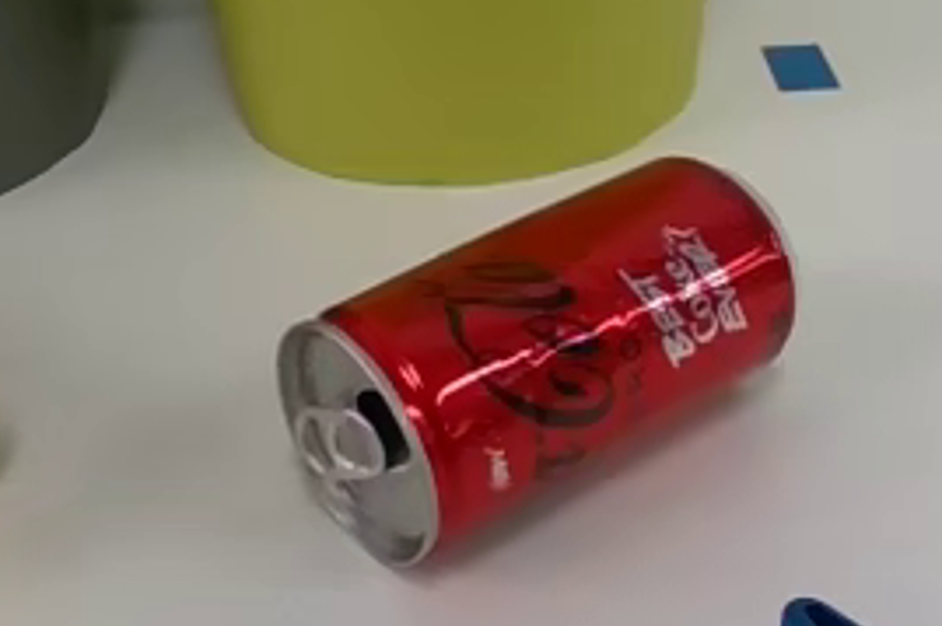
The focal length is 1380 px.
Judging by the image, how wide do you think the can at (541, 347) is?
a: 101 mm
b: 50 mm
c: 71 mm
b
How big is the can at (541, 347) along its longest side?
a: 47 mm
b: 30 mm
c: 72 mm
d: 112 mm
d
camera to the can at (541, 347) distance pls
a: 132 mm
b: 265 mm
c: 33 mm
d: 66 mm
b
